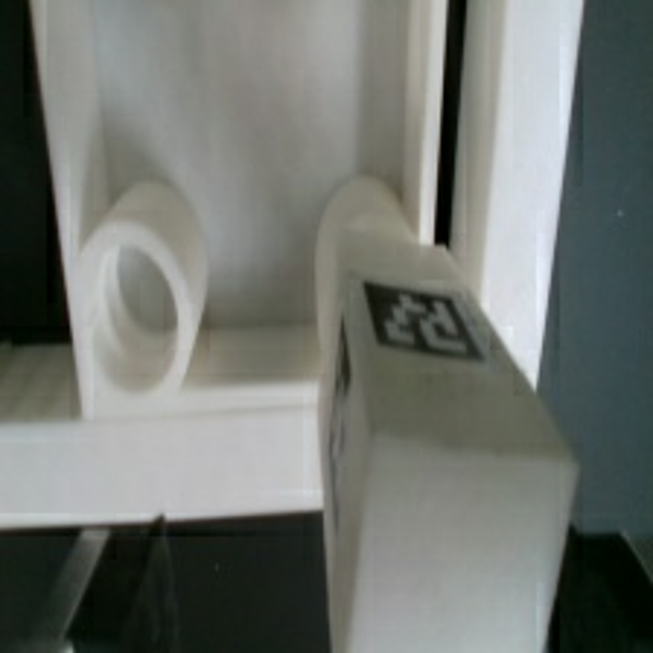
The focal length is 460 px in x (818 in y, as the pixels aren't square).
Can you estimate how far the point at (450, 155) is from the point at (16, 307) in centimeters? 14.9 cm
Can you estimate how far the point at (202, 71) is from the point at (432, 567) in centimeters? 11.3 cm
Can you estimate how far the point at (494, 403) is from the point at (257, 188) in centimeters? 9.9 cm
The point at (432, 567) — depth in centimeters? 6.8 cm
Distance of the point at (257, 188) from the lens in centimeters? 15.2 cm
